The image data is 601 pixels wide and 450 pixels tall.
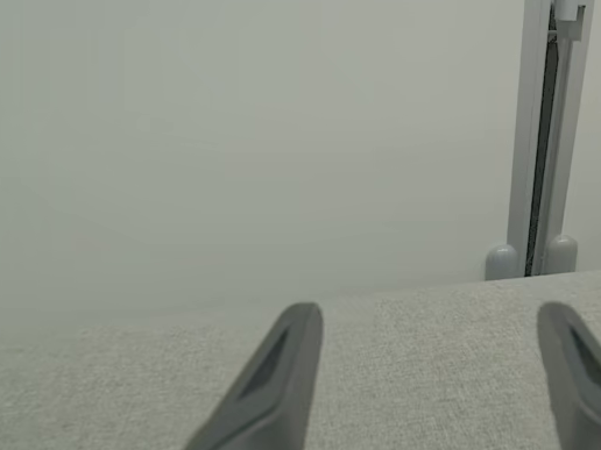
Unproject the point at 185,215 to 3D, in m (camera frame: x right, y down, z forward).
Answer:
(-0.115, -0.008, 0.637)

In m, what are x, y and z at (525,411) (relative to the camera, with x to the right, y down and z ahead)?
(0.088, 0.074, 0.208)

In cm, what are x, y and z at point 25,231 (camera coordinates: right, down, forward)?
(-26.7, 1.0, 64.2)

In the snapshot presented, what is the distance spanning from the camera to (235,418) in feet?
0.25

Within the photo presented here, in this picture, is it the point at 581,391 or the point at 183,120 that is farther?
the point at 183,120

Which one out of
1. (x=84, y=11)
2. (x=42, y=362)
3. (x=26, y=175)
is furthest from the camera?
(x=26, y=175)

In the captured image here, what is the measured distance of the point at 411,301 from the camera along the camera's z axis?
317mm

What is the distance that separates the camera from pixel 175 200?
63.1cm

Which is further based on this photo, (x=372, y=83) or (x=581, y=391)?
(x=372, y=83)

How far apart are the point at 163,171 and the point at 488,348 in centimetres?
43.9

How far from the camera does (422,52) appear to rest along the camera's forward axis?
57.4 cm

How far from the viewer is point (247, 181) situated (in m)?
0.62

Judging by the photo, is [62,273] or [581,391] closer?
[581,391]

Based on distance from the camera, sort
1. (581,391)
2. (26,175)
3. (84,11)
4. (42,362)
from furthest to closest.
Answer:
(26,175) > (84,11) > (42,362) > (581,391)

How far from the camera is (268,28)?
22.42 inches

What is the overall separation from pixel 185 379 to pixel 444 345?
11.9cm

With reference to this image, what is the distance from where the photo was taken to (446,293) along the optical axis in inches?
12.58

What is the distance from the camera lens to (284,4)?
0.56m

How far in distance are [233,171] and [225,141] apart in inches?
1.24

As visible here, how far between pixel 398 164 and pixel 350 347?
371 millimetres

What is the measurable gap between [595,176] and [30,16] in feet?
1.95

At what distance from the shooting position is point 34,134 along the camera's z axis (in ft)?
1.99

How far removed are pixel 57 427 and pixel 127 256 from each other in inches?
16.30
